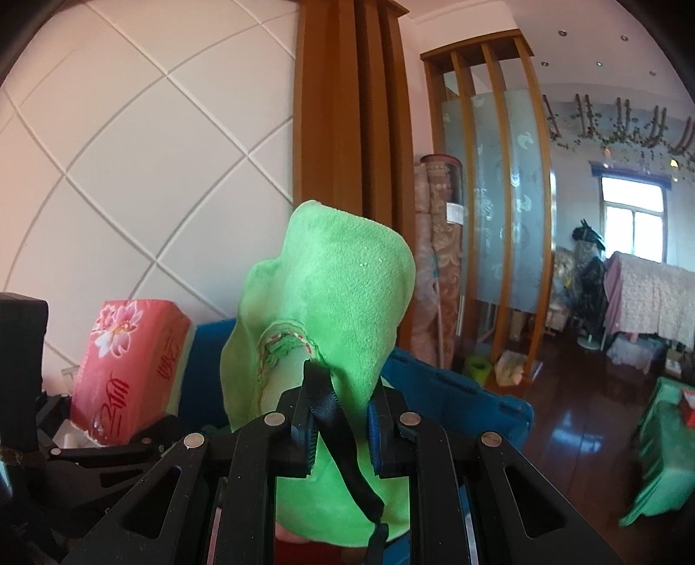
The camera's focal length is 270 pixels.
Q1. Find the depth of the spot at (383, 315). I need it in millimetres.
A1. About 98 mm

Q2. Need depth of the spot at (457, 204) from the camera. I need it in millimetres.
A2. About 1114 mm

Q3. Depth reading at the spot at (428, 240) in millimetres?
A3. About 1113 mm

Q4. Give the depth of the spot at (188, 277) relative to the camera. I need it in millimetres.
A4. About 682 mm

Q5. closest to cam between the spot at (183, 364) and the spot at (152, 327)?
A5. The spot at (152, 327)

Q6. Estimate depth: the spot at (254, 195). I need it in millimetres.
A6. About 756 mm

